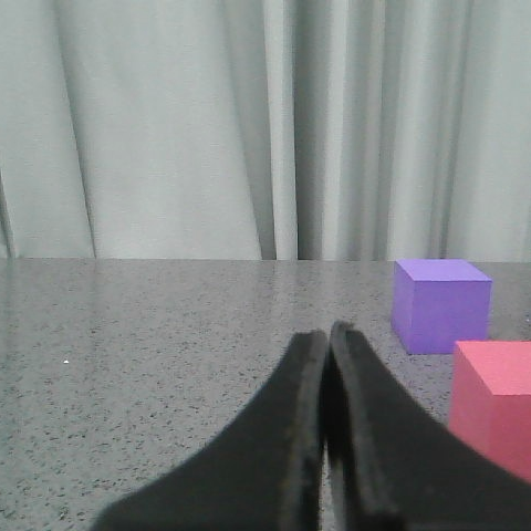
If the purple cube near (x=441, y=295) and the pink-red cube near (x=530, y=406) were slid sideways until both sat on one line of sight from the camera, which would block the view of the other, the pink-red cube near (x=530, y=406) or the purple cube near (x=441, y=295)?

the pink-red cube

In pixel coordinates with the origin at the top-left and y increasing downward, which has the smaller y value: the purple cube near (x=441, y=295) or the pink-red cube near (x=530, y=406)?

the purple cube

